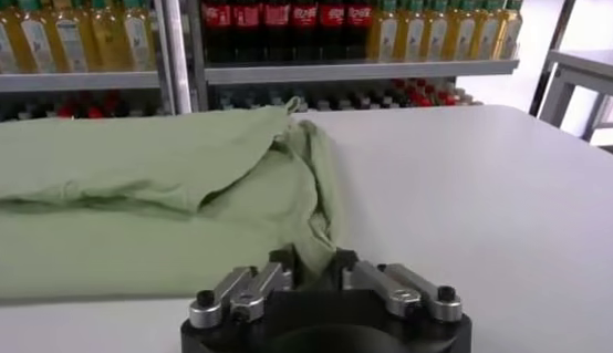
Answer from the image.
Answer this for the image: the point at (338, 60) closer to the camera than the point at (351, 188)?
no
Answer this for the image: the point at (297, 164) closer to the camera than the point at (440, 220)?
no
Answer this for the image: the point at (551, 130) closer to the camera than the point at (307, 162)?
no
Tell me the distance from the viewpoint to the point at (510, 210). Round it. Spell it out.
twenty-nine centimetres
